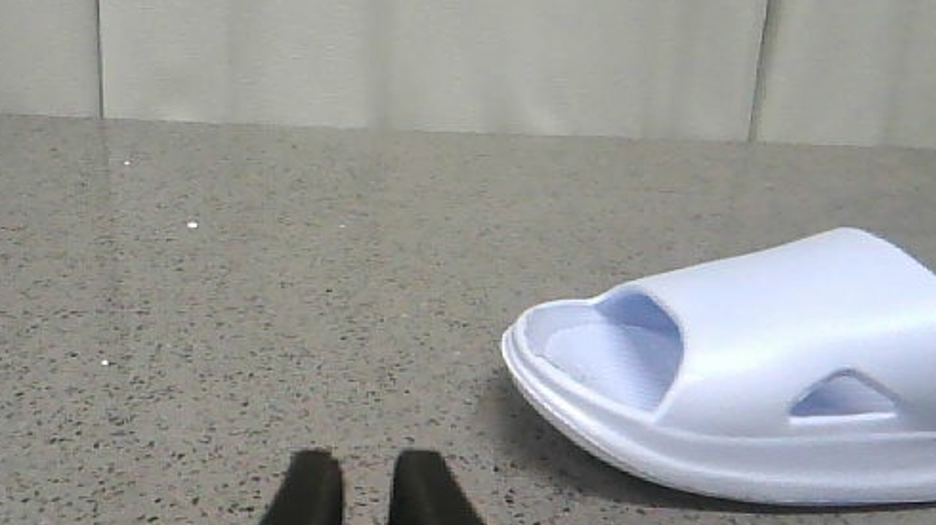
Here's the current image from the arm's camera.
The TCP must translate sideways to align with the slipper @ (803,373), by 12.2 cm to the right.
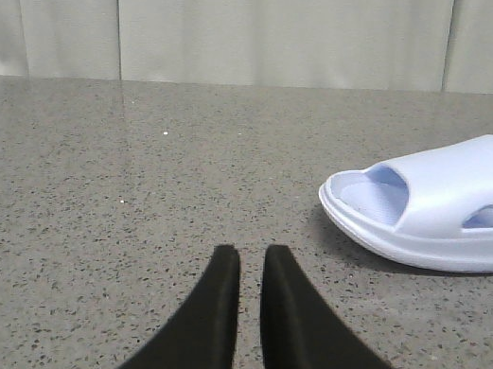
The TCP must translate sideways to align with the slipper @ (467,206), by 12.2 cm to the right.
